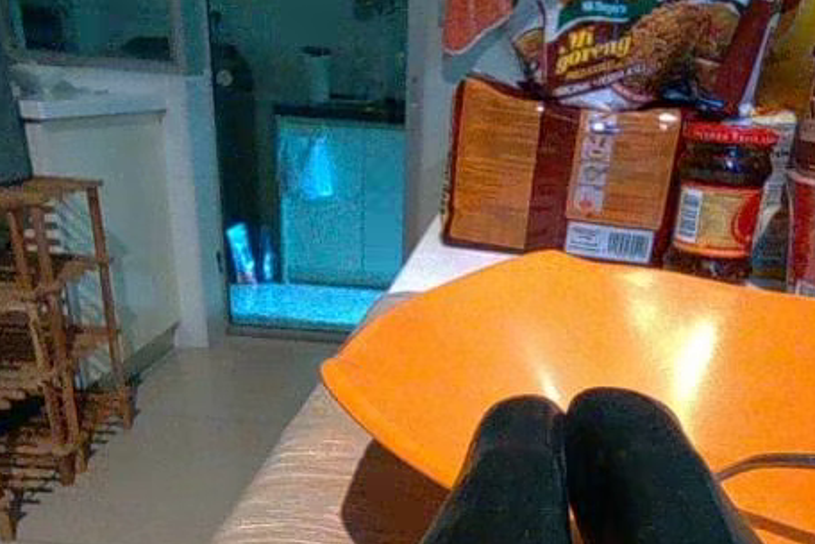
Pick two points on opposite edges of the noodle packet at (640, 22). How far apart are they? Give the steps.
Real size ≈ 18.5 cm
Edges: (512, 22), (774, 22)
Apparent size = 774 − 512 = 262 px
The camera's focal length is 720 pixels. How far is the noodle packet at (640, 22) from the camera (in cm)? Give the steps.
Depth = focal length × real size / apparent size = 720 × 18.5 / 262 = 50.8 cm
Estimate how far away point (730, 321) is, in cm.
27.4
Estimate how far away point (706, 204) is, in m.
0.486
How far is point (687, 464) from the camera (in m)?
0.077
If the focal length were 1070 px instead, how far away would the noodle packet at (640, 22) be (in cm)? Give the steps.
Depth = focal length × real size / apparent size = 1070 × 18.5 / 262 = 75.6 cm
